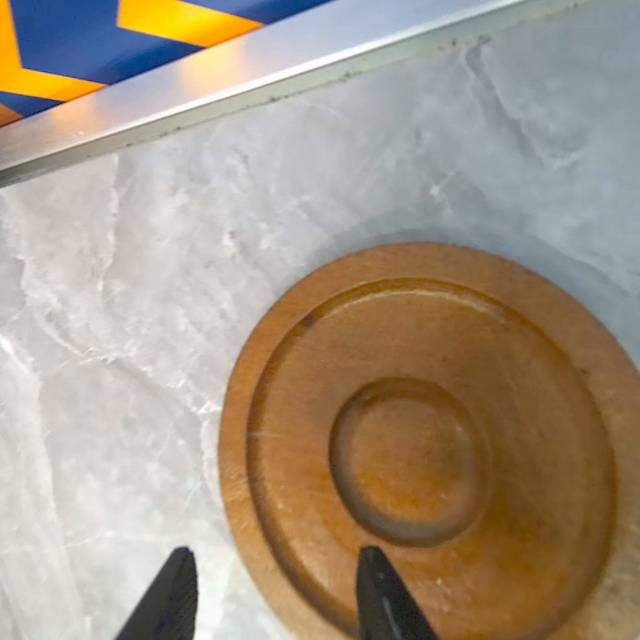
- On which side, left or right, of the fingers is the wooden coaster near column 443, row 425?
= right
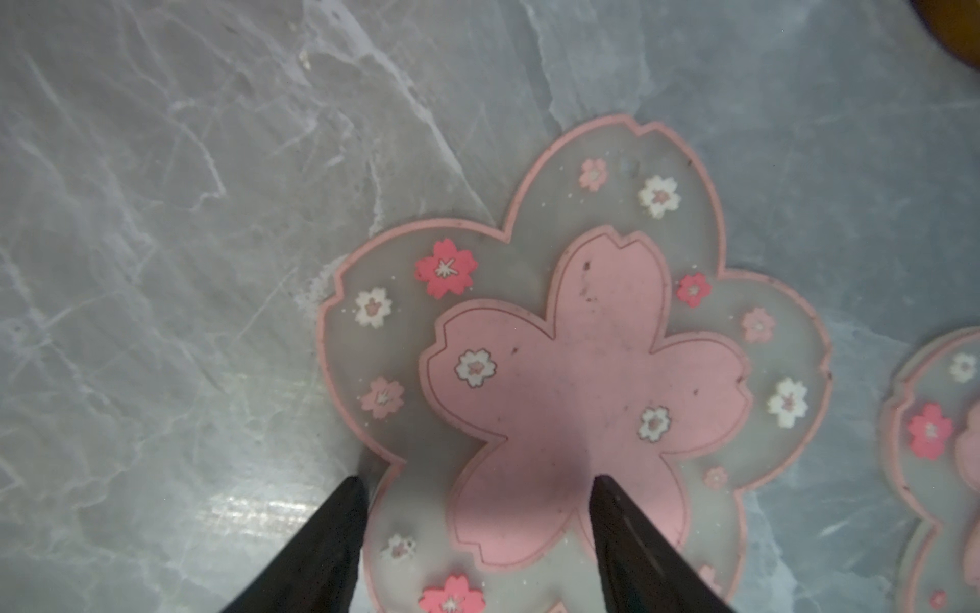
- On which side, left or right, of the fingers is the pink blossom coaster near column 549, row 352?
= right
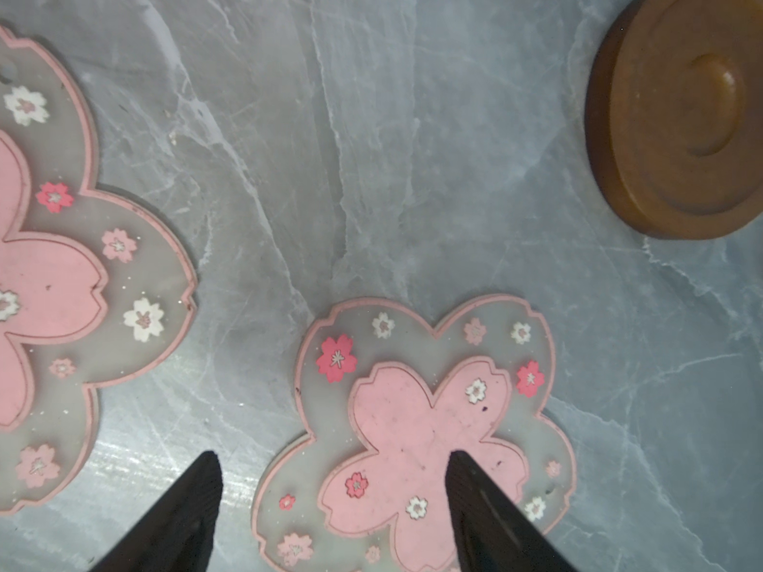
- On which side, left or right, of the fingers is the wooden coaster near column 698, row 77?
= right
